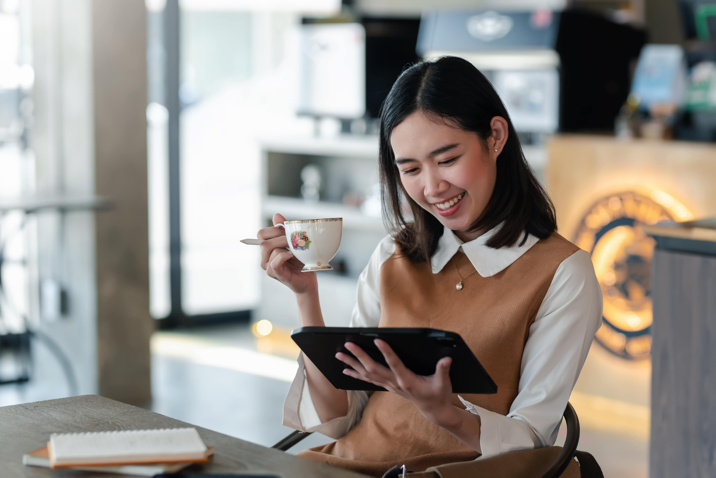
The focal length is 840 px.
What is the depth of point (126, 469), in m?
1.111
